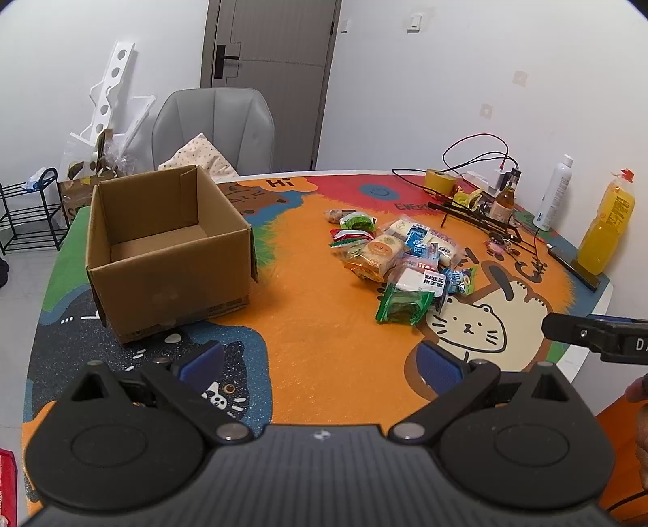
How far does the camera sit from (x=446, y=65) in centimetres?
98.5

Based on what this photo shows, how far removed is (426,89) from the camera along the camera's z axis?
3.706 feet

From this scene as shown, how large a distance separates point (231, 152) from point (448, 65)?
3.235 feet

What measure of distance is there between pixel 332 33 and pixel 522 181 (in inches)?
66.61

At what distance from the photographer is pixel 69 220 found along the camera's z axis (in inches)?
53.31

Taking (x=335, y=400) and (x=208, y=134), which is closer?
(x=335, y=400)

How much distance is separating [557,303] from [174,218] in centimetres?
66.7

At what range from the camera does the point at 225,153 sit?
109.1 centimetres

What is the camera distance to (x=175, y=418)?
0.059 meters

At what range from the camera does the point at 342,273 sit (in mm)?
406

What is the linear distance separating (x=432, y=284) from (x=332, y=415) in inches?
8.19

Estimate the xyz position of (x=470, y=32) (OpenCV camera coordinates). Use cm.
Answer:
(59.7, -95.8, 81.1)

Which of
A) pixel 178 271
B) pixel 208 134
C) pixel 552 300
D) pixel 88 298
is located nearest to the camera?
pixel 178 271

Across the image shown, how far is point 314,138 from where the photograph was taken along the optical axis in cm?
213.6

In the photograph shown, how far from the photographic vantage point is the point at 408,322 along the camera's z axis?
34.7cm

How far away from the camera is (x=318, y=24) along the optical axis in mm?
1561

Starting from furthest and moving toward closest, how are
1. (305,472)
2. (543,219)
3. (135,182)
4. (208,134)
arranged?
1. (208,134)
2. (543,219)
3. (135,182)
4. (305,472)

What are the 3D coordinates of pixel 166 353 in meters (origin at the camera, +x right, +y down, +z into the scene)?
(-0.153, 0.081, 0.264)

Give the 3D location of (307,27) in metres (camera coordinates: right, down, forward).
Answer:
(-0.094, -1.650, 1.555)

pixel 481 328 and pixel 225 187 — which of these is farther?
pixel 225 187

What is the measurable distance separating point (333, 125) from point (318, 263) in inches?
71.43

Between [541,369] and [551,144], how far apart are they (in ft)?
3.323
